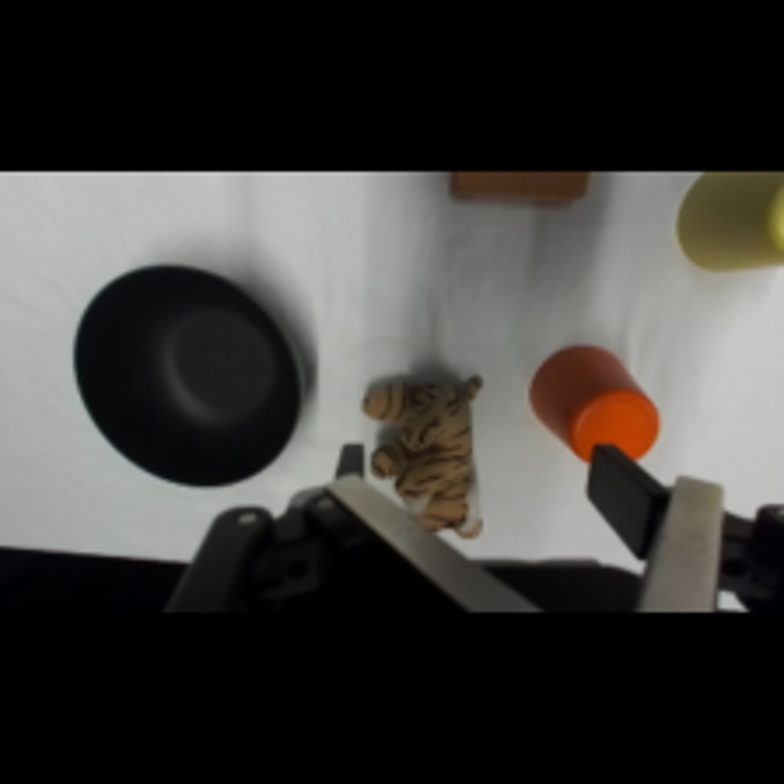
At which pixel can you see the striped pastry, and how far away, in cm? I can't tell, because I don't see any striped pastry.
Locate the orange cup and estimate the distance from the camera (cm). x=593, y=404, 27.2 centimeters
Find a yellow cup and give the pixel. x=736, y=218
